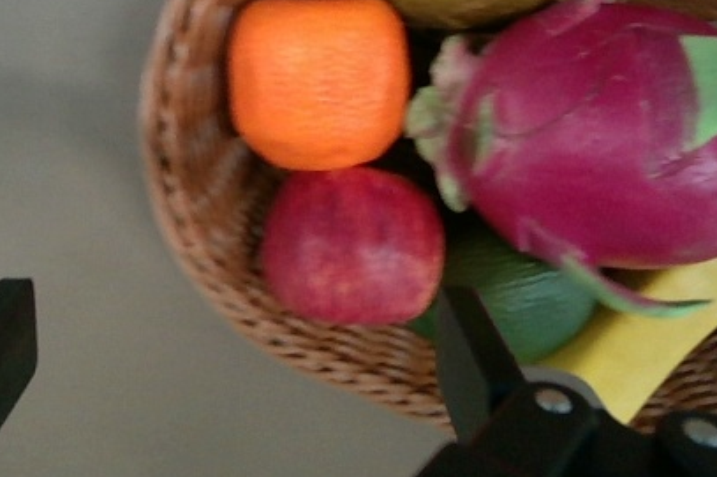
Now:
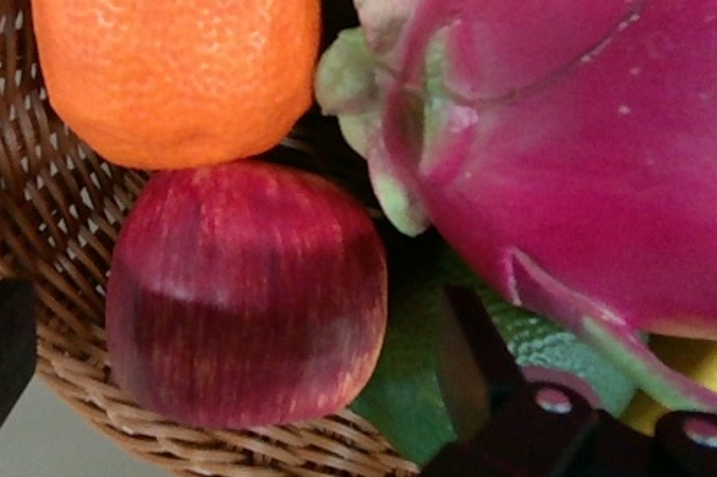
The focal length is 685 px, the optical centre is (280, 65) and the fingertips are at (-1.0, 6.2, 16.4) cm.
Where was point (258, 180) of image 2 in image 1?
[370, 178]
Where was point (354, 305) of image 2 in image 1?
[427, 254]
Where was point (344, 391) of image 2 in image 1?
[420, 303]
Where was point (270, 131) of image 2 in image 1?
[379, 148]
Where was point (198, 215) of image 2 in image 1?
[335, 199]
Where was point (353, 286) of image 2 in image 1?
[426, 242]
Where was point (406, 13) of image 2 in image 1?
[462, 79]
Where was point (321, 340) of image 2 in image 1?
[409, 274]
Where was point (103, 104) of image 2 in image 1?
[290, 133]
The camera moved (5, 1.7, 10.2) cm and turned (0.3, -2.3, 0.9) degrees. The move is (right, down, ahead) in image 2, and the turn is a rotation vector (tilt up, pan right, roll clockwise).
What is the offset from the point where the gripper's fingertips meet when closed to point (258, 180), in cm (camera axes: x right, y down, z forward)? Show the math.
Same point in image 1: (370, 178)
Lens distortion: small
With the camera's turn undone = (370, 178) rotated by (-0.3, 2.3, -0.9) degrees = (400, 181)
Disparity in x = 400 - 258 = 142 px
Pixels from centre = 400 - 280 = 120 px
Depth = (focal length × move right - pixels from centre × move ahead) / disparity = (685 × 5 - 120 × 10.2) / 142 = (3425 - 1224) / 142 = 2201 / 142 = 15.5 cm
Right of the camera = (x - centre x) × depth / focal length = (258 - 280) × 15.5 / 685 = -0.5 cm
Down from the camera = (y - centre y) × depth / focal length = (180 - 65) × 15.5 / 685 = 2.6 cm
From the fingertips = (right, down, depth) - fingertips = (-0.5, 2.6, 15.5) - (-1.0, 6.2, 16.4) = (0.5, -3.6, -0.9) cm
Between the fingers? no
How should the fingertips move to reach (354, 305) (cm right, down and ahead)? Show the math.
Same point in image 1: (427, 254)
Lens distortion: small
With the camera's turn undone = (427, 254) rotated by (-0.3, 2.3, -0.9) degrees = (459, 257)
Disparity in x = 459 - 354 = 105 px
Pixels from centre = 459 - 280 = 179 px
Depth = (focal length × move right - pixels from centre × move ahead) / disparity = (685 × 5 - 179 × 10.2) / 105 = (3425 - 1825.8) / 105 = 1599.2 / 105 = 15.2 cm
Right of the camera = (x - centre x) × depth / focal length = (354 - 280) × 15.2 / 685 = 1.6 cm
Down from the camera = (y - centre y) × depth / focal length = (305 - 65) × 15.2 / 685 = 5.3 cm
From the fingertips = (right, down, depth) - fingertips = (1.6, 5.3, 15.2) - (-1.0, 6.2, 16.4) = (2.6, -0.9, -1.2) cm
Between the fingers? maybe
